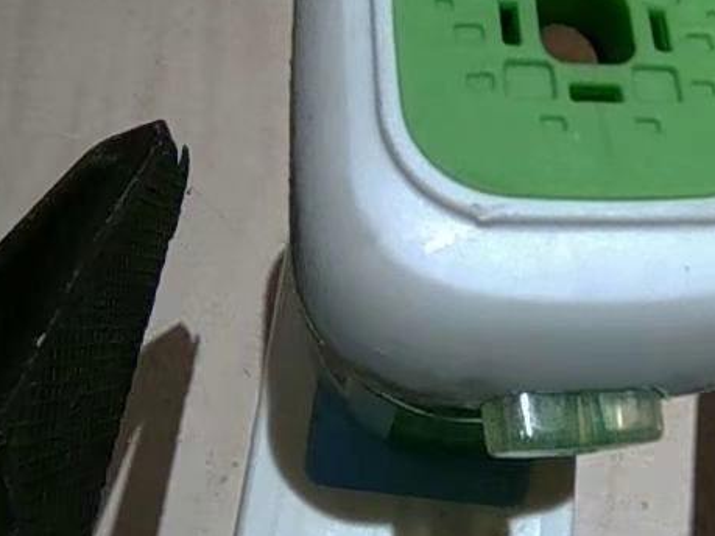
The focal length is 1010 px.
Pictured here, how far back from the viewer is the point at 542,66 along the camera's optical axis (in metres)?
0.091

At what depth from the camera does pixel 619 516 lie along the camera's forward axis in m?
0.189

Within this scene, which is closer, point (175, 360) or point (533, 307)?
point (533, 307)

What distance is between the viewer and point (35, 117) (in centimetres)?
21.6

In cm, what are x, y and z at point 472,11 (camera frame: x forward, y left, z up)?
(9.2, -1.1, 2.4)

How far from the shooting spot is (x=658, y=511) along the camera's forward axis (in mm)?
189

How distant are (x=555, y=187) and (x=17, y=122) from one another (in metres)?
0.157

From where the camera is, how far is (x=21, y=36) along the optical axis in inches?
8.78

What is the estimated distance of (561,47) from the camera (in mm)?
96

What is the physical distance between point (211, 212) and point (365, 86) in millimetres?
122

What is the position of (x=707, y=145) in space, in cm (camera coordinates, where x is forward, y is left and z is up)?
(8.9, -3.2, 1.1)

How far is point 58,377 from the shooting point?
0.294 feet

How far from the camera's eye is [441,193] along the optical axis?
86mm

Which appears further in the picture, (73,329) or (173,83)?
(173,83)

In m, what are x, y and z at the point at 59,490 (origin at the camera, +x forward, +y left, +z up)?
(0.090, 0.025, -0.019)

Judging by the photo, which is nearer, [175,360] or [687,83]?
[687,83]

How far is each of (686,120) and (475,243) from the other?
23 mm

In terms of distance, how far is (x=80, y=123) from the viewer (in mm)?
216

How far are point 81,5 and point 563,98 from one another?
0.539ft
